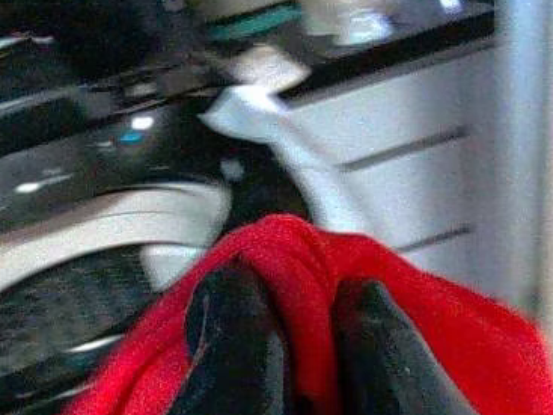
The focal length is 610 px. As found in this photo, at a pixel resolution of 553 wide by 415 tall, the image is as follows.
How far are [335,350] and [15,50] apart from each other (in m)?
0.624

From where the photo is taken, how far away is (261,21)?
0.872 m

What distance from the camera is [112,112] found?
648 millimetres

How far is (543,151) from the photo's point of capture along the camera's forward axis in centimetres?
29.2

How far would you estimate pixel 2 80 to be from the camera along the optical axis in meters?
0.612

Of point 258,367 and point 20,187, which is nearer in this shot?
point 258,367

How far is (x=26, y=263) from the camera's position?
2.231 ft

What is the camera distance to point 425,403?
6.4cm

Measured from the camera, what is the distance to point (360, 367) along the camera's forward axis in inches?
2.73

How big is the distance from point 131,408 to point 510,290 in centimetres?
27.8

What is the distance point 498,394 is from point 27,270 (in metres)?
0.668

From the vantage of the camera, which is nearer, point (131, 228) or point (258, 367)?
point (258, 367)

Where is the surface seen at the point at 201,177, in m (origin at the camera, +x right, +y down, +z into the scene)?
(-0.084, -0.032, 0.675)

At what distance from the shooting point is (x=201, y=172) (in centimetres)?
67.5

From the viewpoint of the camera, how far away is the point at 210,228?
2.282 feet

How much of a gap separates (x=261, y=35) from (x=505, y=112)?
59.1 centimetres

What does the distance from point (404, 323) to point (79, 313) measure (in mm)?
706

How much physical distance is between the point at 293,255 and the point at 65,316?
69.0cm

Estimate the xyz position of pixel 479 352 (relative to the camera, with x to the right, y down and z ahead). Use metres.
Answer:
(0.035, 0.025, 0.103)

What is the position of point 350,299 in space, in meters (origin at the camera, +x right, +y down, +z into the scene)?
(0.010, 0.012, 0.082)
